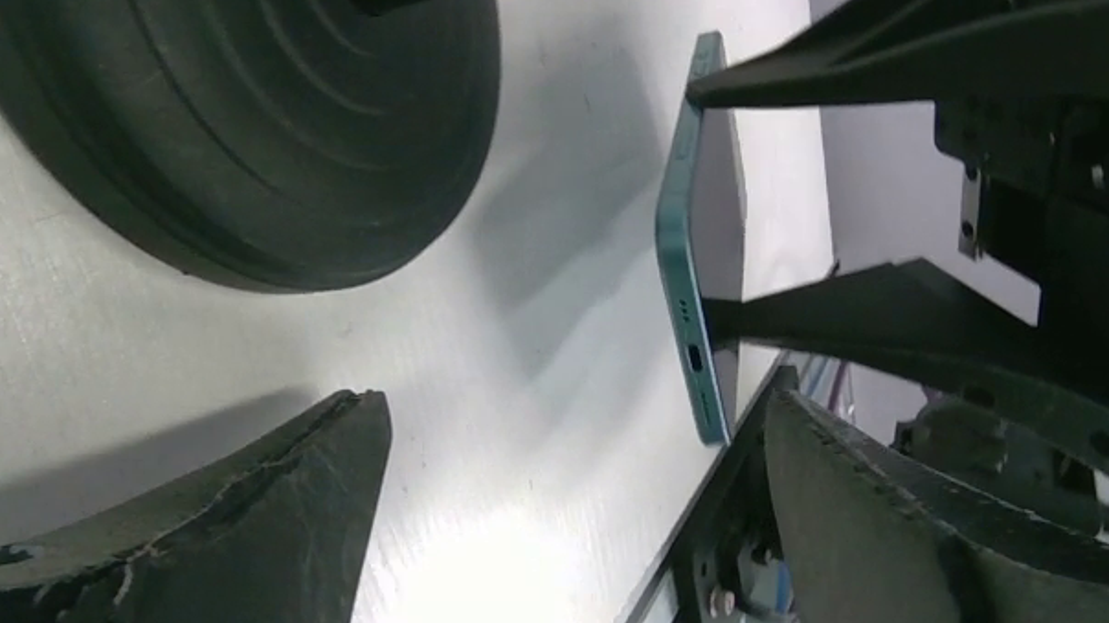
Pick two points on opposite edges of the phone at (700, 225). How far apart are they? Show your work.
Actual size ≈ 8.7 cm
Opposite edges: (700, 109), (700, 438)
Size in pixels = 438 - 109 = 329 px
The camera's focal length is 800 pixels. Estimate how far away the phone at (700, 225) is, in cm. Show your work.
Depth = focal length * actual size / size in pixels = 800 * 8.7 / 329 = 21.2 cm
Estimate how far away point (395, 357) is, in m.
0.18
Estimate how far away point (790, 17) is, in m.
0.52
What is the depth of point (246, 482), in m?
0.10
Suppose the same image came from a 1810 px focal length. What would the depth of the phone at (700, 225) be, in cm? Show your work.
Depth = focal length * actual size / size in pixels = 1810 * 8.7 / 329 = 47.9 cm
